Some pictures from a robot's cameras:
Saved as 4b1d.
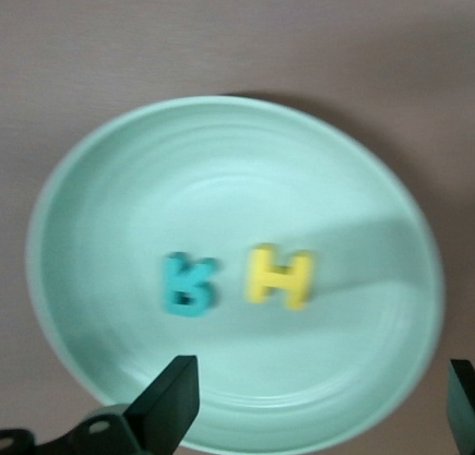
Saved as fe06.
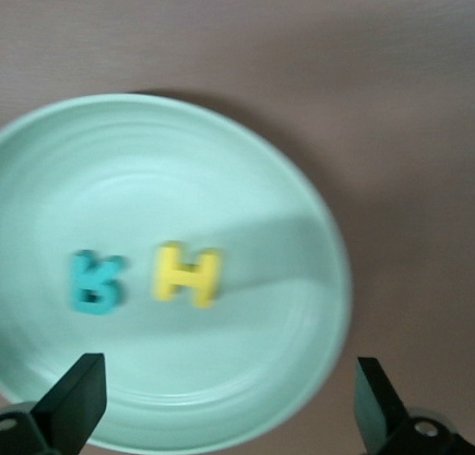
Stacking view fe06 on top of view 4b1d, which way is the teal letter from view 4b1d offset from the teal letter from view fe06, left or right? right
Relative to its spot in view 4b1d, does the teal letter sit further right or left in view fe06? left
